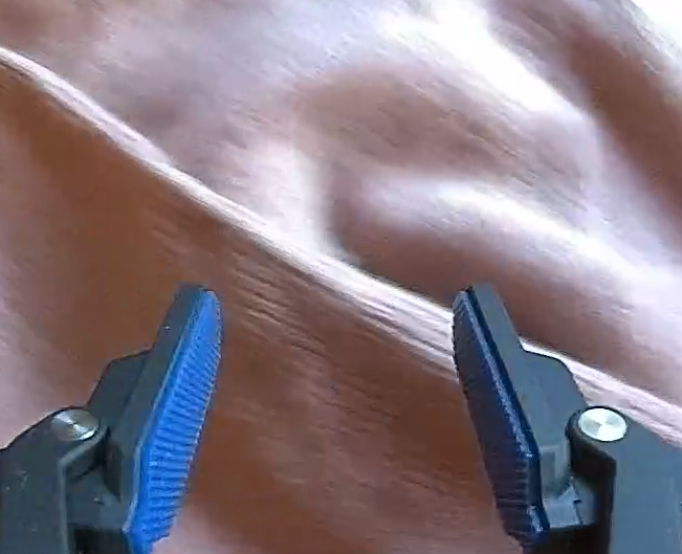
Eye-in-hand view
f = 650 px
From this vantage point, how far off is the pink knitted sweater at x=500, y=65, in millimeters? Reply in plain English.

The pink knitted sweater at x=500, y=65 lies at roughly 194 mm from the camera.

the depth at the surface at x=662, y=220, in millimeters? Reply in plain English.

The surface at x=662, y=220 is at a depth of 179 mm.

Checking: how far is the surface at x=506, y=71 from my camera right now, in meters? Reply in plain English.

The surface at x=506, y=71 sits 0.193 m from the camera.

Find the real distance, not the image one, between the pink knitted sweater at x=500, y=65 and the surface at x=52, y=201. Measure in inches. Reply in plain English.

The distance of the pink knitted sweater at x=500, y=65 from the surface at x=52, y=201 is about 5.9 in.

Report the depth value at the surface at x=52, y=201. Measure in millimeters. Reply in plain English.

From the viewpoint of this photo, the surface at x=52, y=201 is 193 mm away.

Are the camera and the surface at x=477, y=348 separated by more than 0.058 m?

Yes.

